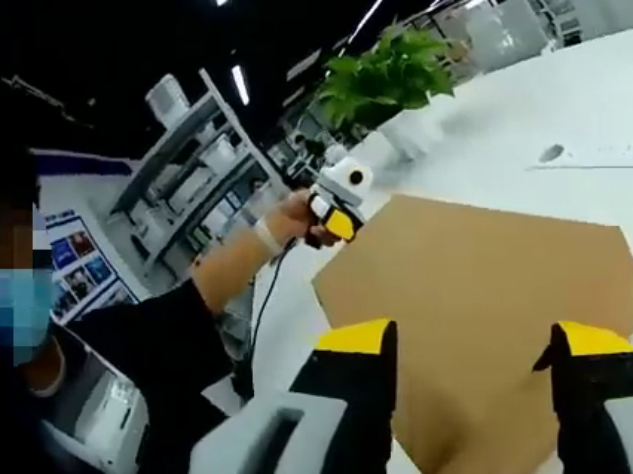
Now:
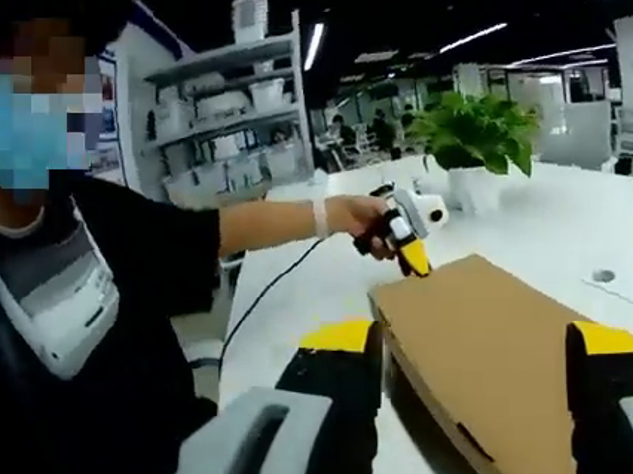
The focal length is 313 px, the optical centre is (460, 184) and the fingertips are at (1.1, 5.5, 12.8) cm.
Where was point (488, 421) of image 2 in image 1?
[451, 376]
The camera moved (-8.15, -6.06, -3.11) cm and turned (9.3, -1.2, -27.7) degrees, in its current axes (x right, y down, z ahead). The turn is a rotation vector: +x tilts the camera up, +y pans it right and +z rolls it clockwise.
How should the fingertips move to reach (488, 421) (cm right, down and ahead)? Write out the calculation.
Same point in image 1: (451, 376)
Lens distortion: too large to triangulate
Estimated depth ≈ 16.7 cm
Right of the camera ≈ 1.9 cm
Down from the camera ≈ 16.1 cm
From the fingertips = (right, down, depth) − fingertips = (1.9, 16.1, 16.7) − (1.1, 5.5, 12.8) = (0.8, 10.6, 3.9) cm
Between the fingers? no
